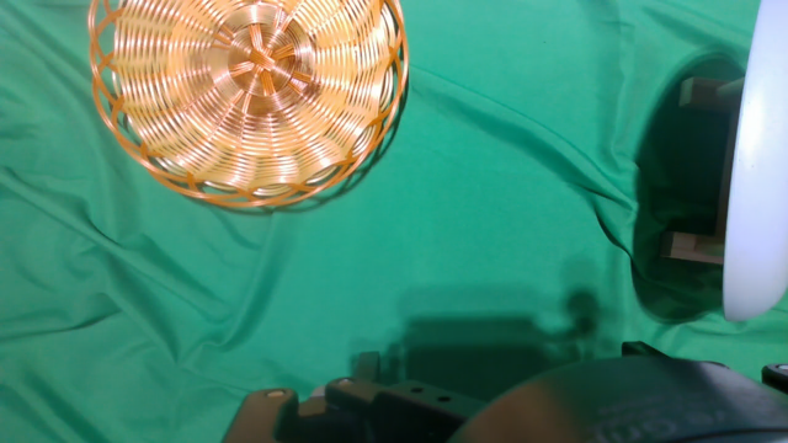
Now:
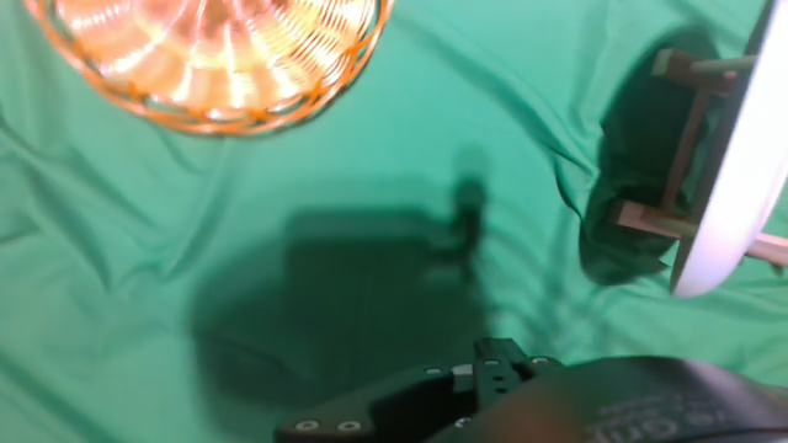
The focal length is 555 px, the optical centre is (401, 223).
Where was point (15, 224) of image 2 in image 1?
[100, 308]
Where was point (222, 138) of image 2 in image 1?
[271, 213]
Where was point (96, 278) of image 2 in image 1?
[168, 353]
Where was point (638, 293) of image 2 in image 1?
[708, 330]
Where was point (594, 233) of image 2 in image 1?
[648, 270]
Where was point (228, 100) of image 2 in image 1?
[273, 179]
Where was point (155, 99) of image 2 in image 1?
[210, 185]
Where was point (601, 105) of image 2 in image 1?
[632, 141]
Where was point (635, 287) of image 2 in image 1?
[704, 323]
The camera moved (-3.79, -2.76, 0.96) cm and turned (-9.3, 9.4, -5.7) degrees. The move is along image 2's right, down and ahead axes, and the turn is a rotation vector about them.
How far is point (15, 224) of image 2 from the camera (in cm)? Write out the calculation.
In image 1: (100, 308)
Lens distortion: small
With the camera's turn undone = (100, 308) rotated by (9.3, -9.4, 5.7) degrees = (-31, 183)
Shift in x = -31 − 15 = -46 px
Pixels from centre = -31 − 401 = -432 px
Depth = (focal length × move right − pixels from centre × move ahead) ÷ shift = (555 × (-3.79) − (-432) × 0.96) ÷ (-46) = (-2103.45 − (-414.72)) ÷ (-46) = -1688.73 ÷ (-46) = 36.7 cm
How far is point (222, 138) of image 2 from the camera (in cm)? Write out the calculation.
In image 1: (271, 213)
Lens distortion: small
With the camera's turn undone = (271, 213) rotated by (9.3, -9.4, 5.7) degrees = (173, 100)
Shift in x = 173 − 222 = -49 px
Pixels from centre = 173 − 401 = -228 px
Depth = (focal length × move right − pixels from centre × move ahead) ÷ shift = (555 × (-3.79) − (-228) × 0.96) ÷ (-49) = (-2103.45 − (-218.88)) ÷ (-49) = -1884.57 ÷ (-49) = 38.5 cm
